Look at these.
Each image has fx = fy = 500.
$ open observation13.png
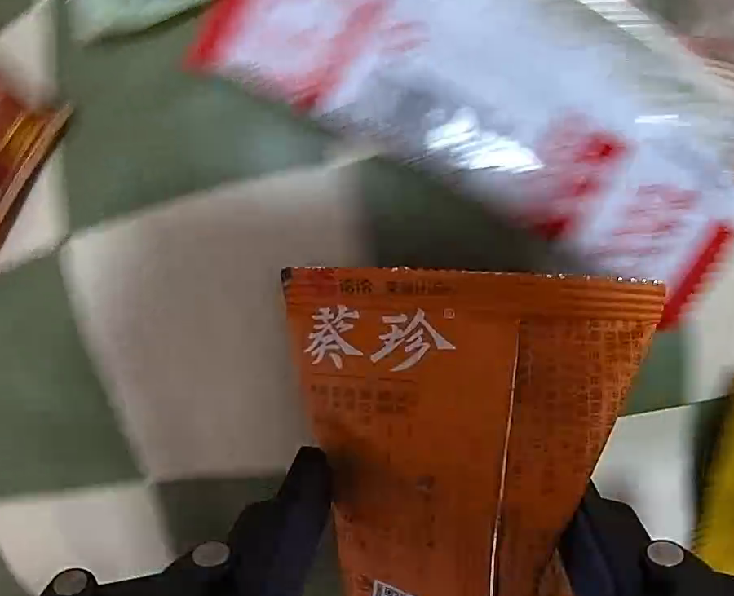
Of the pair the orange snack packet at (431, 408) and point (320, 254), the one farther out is point (320, 254).
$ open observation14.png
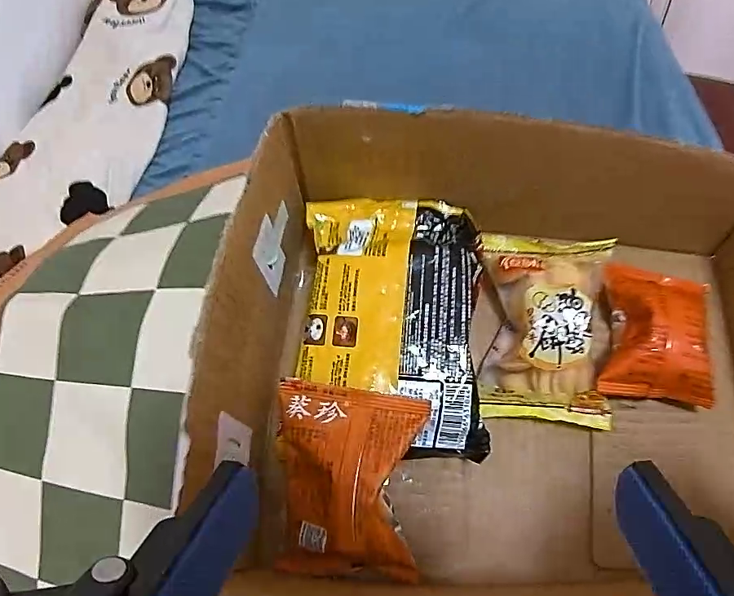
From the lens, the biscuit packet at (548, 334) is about 10.8 in away.
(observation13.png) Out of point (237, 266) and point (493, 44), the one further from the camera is point (237, 266).
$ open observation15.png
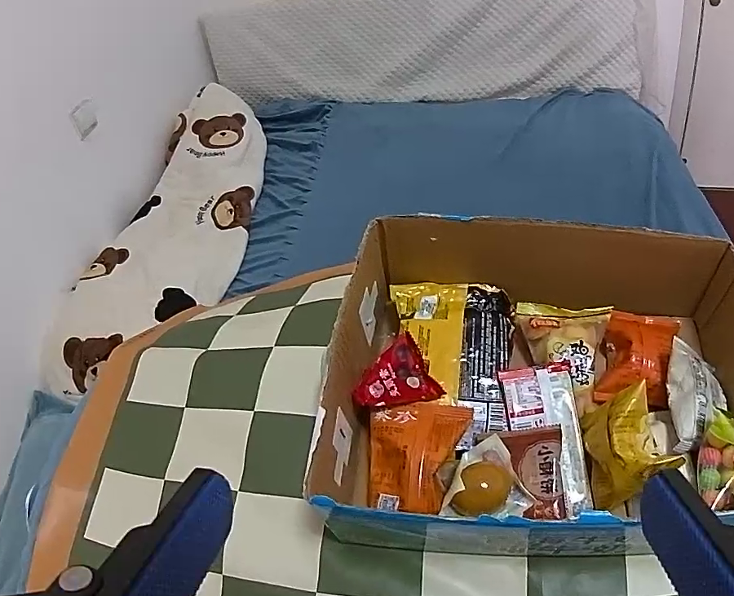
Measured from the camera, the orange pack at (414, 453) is 13.7 in away.
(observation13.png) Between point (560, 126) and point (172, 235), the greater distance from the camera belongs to point (172, 235).
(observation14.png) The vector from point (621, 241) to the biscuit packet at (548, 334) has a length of 4.7 in.
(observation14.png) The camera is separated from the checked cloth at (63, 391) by 12.4 in.
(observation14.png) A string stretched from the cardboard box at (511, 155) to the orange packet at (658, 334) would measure 5.5 in.
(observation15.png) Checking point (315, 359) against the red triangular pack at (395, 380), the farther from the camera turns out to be point (315, 359).
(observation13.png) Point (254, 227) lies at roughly 4.4 in from the camera.
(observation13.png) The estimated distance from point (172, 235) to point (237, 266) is 0.8 in.
